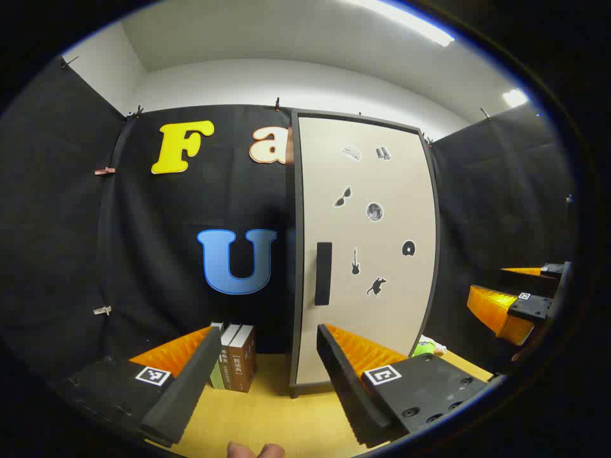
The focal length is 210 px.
> Tell me how far into the scene the spot at pixel [238, 143] sits, measured from the camera. Use centimetres. Reply in plain English.
The distance between the camera and the spot at pixel [238, 143] comes out to 82.9 centimetres.
> How far apart, point to point, are the spot at pixel [237, 96] and the spot at pixel [240, 145]? Use centimetres. Reply in plain English.
Straight-line distance, the spot at pixel [237, 96] to the spot at pixel [240, 145]: 40.1 centimetres.
> From the camera, how far is the spot at pixel [182, 289]? Use centimetres. Reply in plain English.
Measured from the camera, the spot at pixel [182, 289] is 70.4 centimetres away.
> I'd like the distance from the camera to the spot at pixel [417, 194]. Use centimetres. Reply in plain English.
The estimated depth of the spot at pixel [417, 194] from the camera is 47.5 centimetres.
